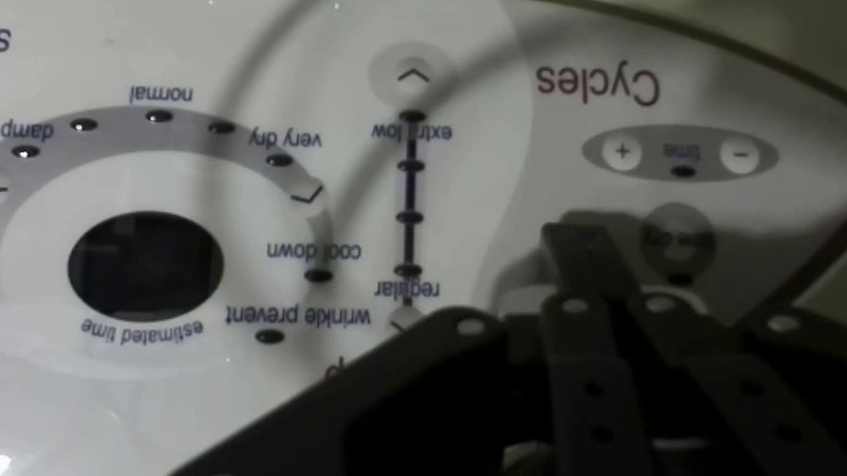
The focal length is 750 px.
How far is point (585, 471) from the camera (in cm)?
8.1
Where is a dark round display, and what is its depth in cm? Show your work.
Location: (146, 258)
Opposite edges: (68, 267), (222, 267)
Size in the image = 222 - 68 = 154 px
Real size: about 3.4 cm
Distance from the camera = focal length * real size / size in the image = 750 * 3.4 / 154 = 16.6 cm
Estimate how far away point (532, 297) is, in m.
0.17
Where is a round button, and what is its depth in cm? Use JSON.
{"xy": [620, 150], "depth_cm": 18.4}
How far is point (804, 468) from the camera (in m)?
0.08
